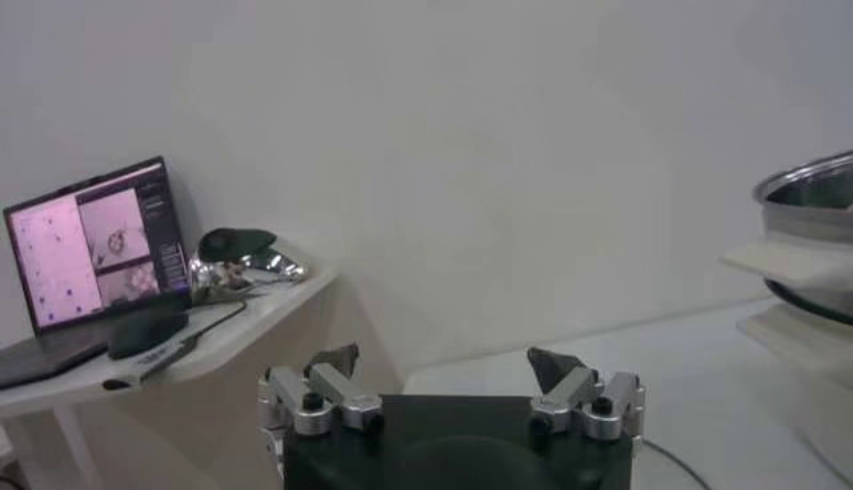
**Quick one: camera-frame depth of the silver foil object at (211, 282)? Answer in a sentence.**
The camera is 69.2 centimetres from the silver foil object at (211, 282).

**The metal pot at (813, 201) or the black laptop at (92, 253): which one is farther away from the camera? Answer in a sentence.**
It's the black laptop.

